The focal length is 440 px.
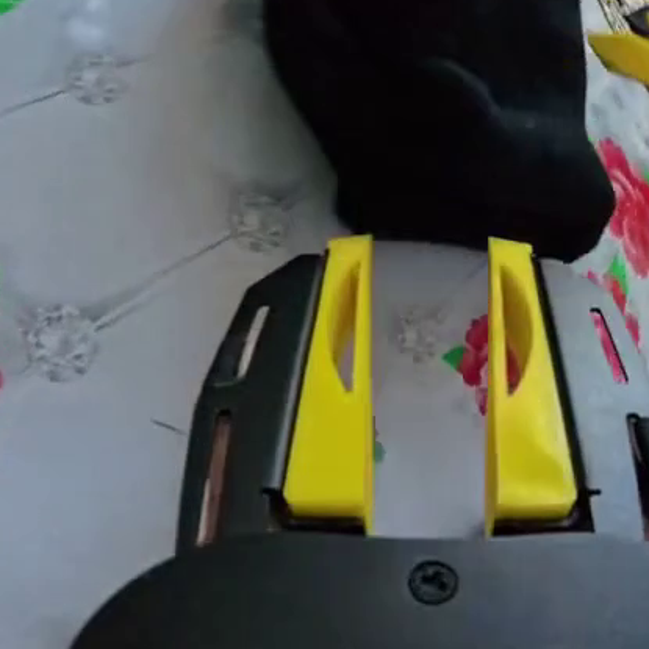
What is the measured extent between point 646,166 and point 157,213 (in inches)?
28.67

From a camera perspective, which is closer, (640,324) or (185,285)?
(185,285)

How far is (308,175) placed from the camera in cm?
27.6

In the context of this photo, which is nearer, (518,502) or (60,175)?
(518,502)

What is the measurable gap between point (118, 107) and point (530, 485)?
269mm

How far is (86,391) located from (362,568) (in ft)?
0.61

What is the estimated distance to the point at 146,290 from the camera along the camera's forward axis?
222 mm

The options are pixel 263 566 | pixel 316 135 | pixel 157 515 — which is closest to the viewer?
pixel 263 566

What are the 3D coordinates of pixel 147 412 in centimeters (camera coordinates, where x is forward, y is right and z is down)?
(21.2, -8.7, 4.4)

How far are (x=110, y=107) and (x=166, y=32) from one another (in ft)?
0.23

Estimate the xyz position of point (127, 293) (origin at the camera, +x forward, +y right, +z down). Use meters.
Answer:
(0.218, -0.101, -0.012)

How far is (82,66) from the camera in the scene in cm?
21.8

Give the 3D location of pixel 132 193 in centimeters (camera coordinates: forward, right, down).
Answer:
(22.6, -10.7, -6.6)

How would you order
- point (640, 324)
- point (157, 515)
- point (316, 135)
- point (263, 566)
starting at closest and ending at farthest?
point (263, 566)
point (157, 515)
point (316, 135)
point (640, 324)

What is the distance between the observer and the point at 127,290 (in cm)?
21.8

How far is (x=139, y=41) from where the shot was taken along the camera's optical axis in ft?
0.78

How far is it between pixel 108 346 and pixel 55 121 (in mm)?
125

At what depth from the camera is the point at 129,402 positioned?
0.686ft

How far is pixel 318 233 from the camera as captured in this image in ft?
0.89

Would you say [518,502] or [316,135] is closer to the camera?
[518,502]

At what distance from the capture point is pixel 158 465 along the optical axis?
20.9 centimetres

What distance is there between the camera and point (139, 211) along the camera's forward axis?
227 mm
